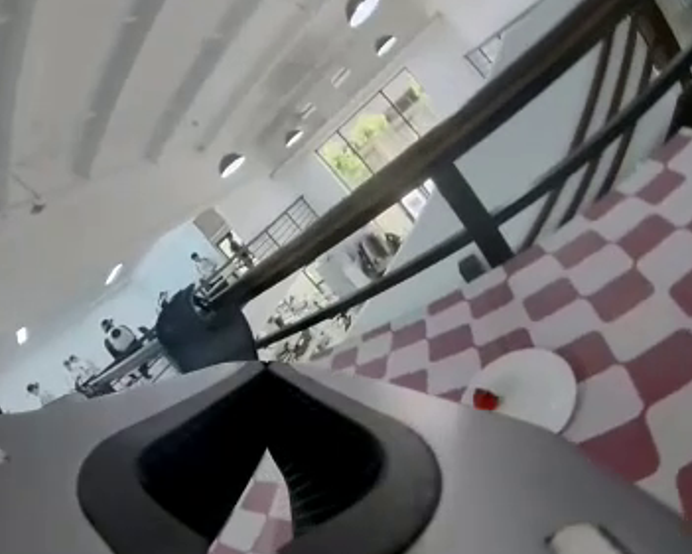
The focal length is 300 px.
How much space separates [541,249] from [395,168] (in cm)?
32.7

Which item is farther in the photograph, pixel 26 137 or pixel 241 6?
pixel 241 6

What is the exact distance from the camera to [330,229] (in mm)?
720

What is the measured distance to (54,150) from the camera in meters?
2.313

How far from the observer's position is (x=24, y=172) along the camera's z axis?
210.6 cm

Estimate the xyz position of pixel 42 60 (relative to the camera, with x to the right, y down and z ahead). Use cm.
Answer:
(-263.2, -184.2, 129.7)

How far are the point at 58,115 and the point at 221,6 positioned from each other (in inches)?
96.68

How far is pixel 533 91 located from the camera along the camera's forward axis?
0.482m

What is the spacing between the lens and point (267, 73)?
4.409 meters

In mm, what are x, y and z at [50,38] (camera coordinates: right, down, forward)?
(-2455, -1967, 1199)

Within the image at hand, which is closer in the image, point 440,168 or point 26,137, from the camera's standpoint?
point 440,168

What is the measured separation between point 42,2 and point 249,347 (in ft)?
9.791

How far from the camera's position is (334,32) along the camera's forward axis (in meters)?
4.182

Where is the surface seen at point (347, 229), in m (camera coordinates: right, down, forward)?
(0.006, -0.112, 0.716)

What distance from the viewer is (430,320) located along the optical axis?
2.123 ft

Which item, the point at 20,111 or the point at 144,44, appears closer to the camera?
the point at 20,111

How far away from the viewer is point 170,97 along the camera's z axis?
133.18 inches

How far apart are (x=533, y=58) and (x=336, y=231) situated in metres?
0.555

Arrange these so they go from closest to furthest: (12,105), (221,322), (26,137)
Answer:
(221,322) < (12,105) < (26,137)

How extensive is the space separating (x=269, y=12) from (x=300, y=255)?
4.371 metres

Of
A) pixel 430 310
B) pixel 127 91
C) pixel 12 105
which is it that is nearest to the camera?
pixel 430 310

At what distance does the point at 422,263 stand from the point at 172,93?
180.40 inches

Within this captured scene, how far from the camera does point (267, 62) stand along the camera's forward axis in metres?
4.101
